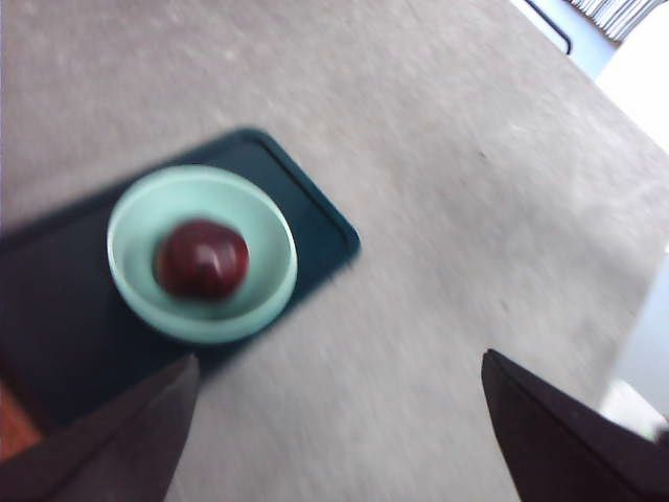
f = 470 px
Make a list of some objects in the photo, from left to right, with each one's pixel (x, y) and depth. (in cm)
1. orange brown object: [18, 432]; 22.7 cm
2. dark green tray: [70, 344]; 31.1 cm
3. light green bowl: [165, 198]; 34.0 cm
4. dark red apple: [201, 258]; 32.0 cm

